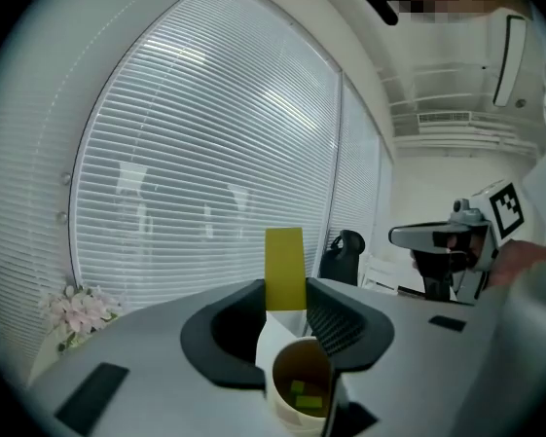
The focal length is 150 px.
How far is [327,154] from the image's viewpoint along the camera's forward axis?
78.6 cm

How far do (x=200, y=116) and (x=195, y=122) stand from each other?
28 mm

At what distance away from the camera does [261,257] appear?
607 mm

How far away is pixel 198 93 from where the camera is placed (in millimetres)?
355

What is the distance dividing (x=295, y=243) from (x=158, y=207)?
424 millimetres

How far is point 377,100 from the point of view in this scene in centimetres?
133.7

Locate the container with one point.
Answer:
(285,416)

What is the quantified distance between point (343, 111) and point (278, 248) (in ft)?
3.964

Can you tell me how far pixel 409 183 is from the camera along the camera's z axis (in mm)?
2132

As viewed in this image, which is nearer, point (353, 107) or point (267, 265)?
point (267, 265)

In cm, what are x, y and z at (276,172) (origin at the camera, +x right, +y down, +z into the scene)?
(1.5, -19.1, 59.2)

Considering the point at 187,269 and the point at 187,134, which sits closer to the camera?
the point at 187,134

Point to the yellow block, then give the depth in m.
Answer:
[285, 267], 0.109 m

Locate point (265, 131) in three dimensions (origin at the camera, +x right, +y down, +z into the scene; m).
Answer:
(-0.036, -0.341, 0.525)

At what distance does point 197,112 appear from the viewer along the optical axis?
371 millimetres

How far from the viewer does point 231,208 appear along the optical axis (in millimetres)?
498

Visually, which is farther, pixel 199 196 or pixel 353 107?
pixel 353 107

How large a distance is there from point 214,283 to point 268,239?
480 millimetres

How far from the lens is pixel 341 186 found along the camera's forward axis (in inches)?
36.44
